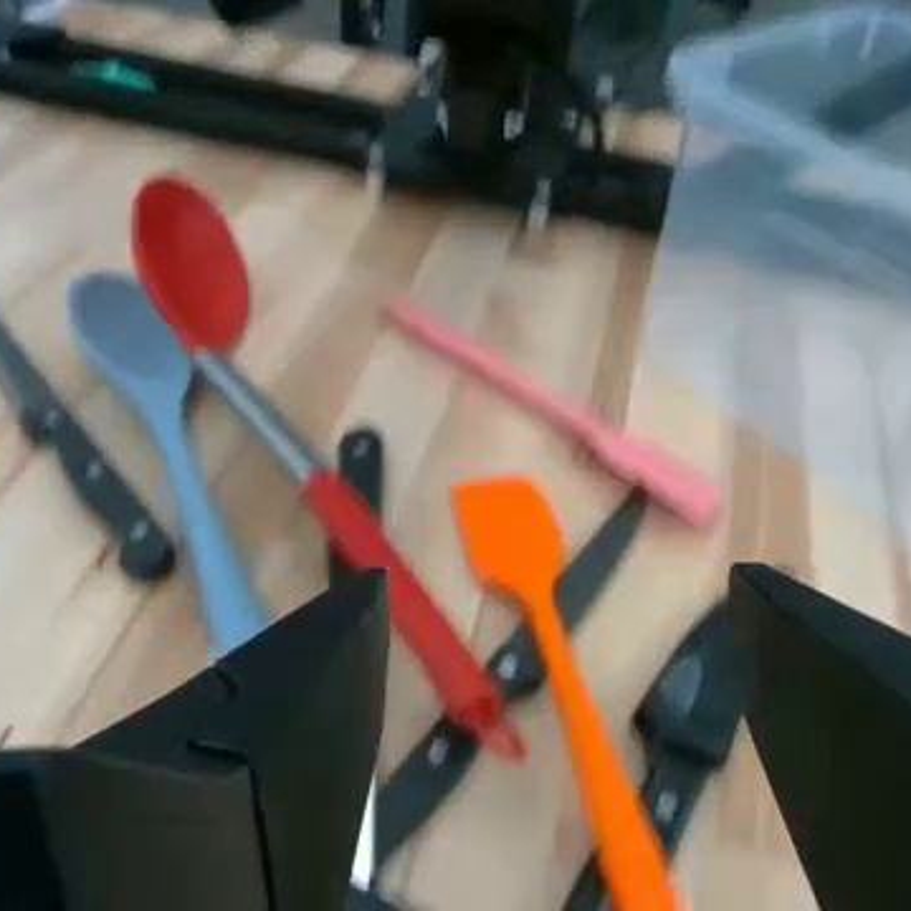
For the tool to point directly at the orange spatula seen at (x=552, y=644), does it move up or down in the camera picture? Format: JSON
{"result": "down"}
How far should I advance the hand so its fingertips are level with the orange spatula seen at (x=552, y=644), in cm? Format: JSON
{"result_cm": 16.2}
